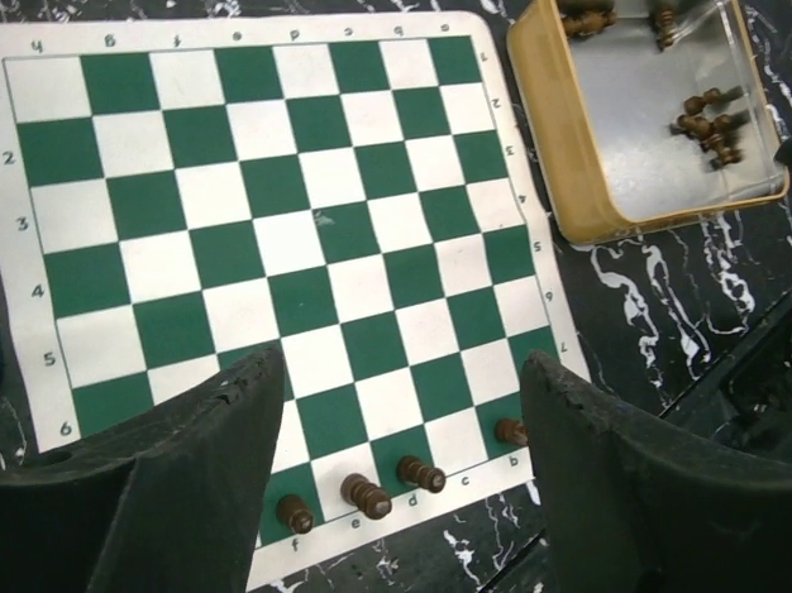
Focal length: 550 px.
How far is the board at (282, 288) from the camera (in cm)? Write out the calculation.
Physical size ≈ 33.3 cm
Edges: (216, 19), (347, 550)
Apparent size = √((347 − 216)² + (550 − 19)²) = 547 px
Depth = focal length × physical size / apparent size = 550 × 33.3 / 547 = 33.5 cm
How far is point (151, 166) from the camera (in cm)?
31.2
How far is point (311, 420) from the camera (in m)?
0.321
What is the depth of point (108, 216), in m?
0.300
